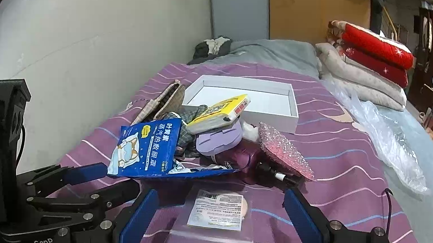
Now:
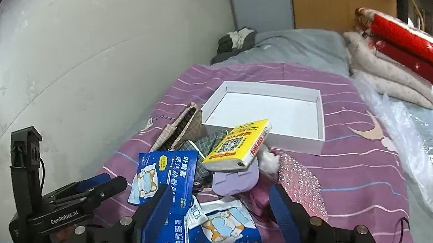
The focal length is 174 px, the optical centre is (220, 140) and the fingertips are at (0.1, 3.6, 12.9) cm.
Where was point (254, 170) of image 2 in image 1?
[238, 128]
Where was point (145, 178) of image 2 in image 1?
[126, 148]
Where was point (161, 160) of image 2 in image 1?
[144, 129]
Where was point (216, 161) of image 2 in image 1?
[201, 122]
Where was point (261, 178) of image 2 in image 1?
[244, 140]
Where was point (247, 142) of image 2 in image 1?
[230, 105]
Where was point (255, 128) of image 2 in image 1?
[236, 98]
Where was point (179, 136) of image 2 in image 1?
[162, 108]
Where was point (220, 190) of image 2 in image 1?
[205, 149]
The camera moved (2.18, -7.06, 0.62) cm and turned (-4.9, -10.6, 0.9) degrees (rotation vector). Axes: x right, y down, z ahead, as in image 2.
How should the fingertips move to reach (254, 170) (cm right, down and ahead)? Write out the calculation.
Same point in image 1: (238, 128)
Lens distortion: small
Corrected for the turn = (238, 128) rotated by (4.9, 10.6, -0.9) degrees = (272, 112)
Parallax in y = 112 - 170 = -58 px
Pixels from centre = 112 - 140 = -28 px
Depth = (focal length × move down - pixels from centre × move ahead) / parallax = (174 × (-7.06) - (-28) × 0.62) / (-58) = (-1228.44 - (-17.36)) / (-58) = -1211.08 / (-58) = 20.9 cm
Right of the camera = (x - centre x) × depth / focal length = (254 - 220) × 20.9 / 174 = 4.1 cm
Down from the camera = (y - centre y) × depth / focal length = (170 - 140) × 20.9 / 174 = 3.6 cm
From the fingertips = (right, down, depth) - fingertips = (4.1, 3.6, 20.9) - (0.1, 3.6, 12.9) = (4.0, 0.0, 8.0) cm
Would the fingertips close on that exact spot? no
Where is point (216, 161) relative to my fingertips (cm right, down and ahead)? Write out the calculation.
Same point in image 1: (201, 122)
Lens distortion: small
Corrected for the turn = (201, 122) rotated by (4.9, 10.6, -0.9) degrees = (233, 107)
Parallax in y = 107 - 161 = -54 px
Pixels from centre = 107 - 140 = -33 px
Depth = (focal length × move down - pixels from centre × move ahead) / parallax = (174 × (-7.06) - (-33) × 0.62) / (-54) = (-1228.44 - (-20.46)) / (-54) = -1207.98 / (-54) = 22.4 cm
Right of the camera = (x - centre x) × depth / focal length = (216 - 220) × 22.4 / 174 = -0.5 cm
Down from the camera = (y - centre y) × depth / focal length = (161 - 140) × 22.4 / 174 = 2.7 cm
From the fingertips = (right, down, depth) - fingertips = (-0.5, 2.7, 22.4) - (0.1, 3.6, 12.9) = (-0.6, -0.9, 9.5) cm
Would the fingertips close on that exact spot? no
